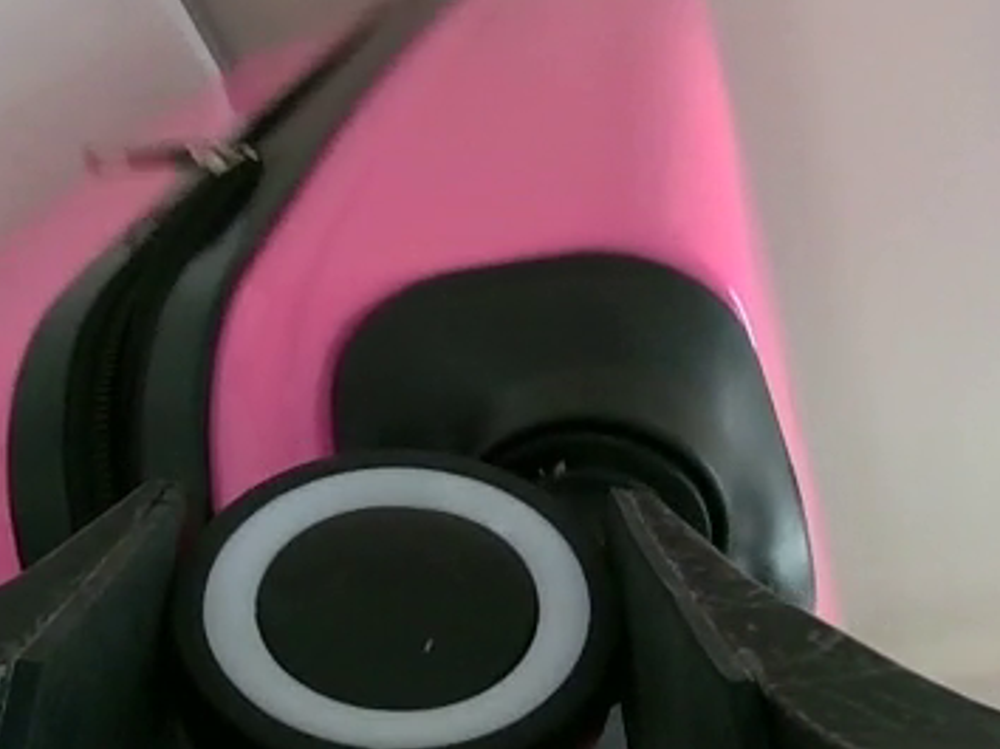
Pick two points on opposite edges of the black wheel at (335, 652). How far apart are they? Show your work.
True span ≈ 4.6 cm
Opposite edges: (179, 652), (611, 652)
Apparent span = 611 − 179 = 432 px
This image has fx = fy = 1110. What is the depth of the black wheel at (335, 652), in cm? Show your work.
Depth = focal length × true span ÷ apparent span = 1110 × 4.6 ÷ 432 = 11.8 cm
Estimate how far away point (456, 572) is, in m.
0.130
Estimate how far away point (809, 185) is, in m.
0.617
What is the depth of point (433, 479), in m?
0.140
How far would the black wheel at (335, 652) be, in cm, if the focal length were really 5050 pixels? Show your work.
Depth = focal length × true span ÷ apparent span = 5050 × 4.6 ÷ 432 = 53.8 cm
